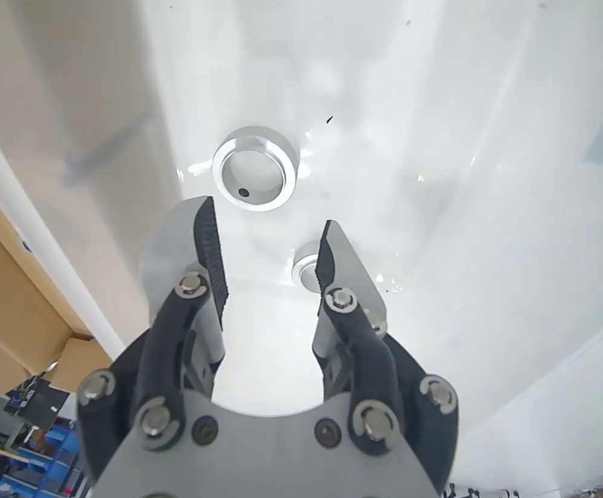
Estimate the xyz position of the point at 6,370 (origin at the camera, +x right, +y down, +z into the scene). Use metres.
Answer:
(-0.400, 0.169, 0.339)

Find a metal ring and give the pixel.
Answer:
(254, 175)

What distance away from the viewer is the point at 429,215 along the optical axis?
0.188 meters

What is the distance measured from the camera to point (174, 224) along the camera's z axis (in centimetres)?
10.2

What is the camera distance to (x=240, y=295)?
261 millimetres

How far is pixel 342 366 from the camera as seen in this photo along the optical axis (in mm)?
80

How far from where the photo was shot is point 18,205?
0.273 ft

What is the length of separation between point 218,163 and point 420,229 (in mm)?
135

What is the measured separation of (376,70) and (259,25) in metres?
0.058

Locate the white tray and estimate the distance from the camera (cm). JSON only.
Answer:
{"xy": [434, 85], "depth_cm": 13.7}

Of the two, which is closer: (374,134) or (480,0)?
(480,0)

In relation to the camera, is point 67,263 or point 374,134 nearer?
point 67,263

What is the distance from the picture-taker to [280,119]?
0.151 meters

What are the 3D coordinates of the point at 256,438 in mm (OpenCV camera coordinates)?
(-9, 39, 60)

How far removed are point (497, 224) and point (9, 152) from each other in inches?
9.48

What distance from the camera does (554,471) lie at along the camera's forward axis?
2809 millimetres

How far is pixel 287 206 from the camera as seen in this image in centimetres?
19.1

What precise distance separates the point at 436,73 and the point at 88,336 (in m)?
0.473

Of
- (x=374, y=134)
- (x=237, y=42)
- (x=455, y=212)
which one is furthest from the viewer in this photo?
(x=455, y=212)
